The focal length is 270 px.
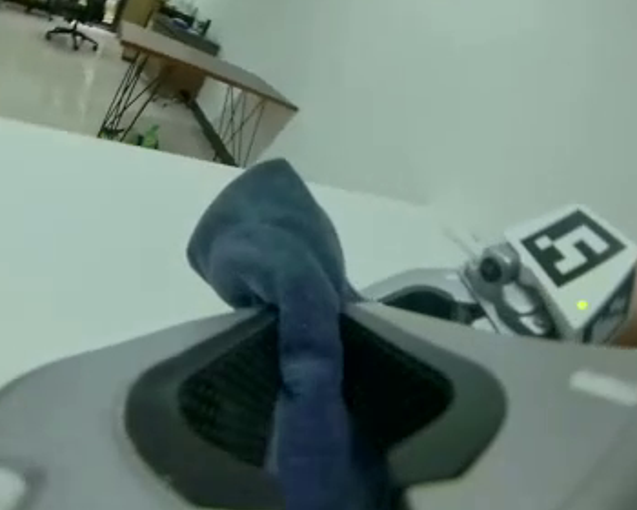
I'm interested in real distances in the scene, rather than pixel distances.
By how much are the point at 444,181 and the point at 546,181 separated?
0.367 m

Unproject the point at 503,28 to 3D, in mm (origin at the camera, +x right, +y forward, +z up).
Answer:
(764, 726, 820)

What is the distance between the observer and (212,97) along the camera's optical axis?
6.897 feet

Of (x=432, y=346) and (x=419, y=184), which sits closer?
(x=432, y=346)

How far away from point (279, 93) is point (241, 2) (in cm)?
138.3

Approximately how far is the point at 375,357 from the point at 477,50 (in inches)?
49.53

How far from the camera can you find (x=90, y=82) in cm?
159.6

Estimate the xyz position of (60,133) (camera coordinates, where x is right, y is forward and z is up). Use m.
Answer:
(-0.316, 0.232, 0.125)

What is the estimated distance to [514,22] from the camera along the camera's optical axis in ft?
2.278

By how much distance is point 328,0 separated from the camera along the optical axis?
3.924 ft

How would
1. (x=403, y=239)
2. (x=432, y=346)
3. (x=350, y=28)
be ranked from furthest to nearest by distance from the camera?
(x=350, y=28)
(x=403, y=239)
(x=432, y=346)

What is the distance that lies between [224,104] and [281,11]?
0.877 metres

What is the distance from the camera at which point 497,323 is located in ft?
0.586

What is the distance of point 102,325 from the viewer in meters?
0.163

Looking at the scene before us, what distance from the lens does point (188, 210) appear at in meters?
0.298

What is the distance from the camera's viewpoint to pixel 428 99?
3.218ft

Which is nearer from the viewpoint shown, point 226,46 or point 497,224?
point 497,224

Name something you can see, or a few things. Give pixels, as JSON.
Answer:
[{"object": "cloth", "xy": [290, 308]}]
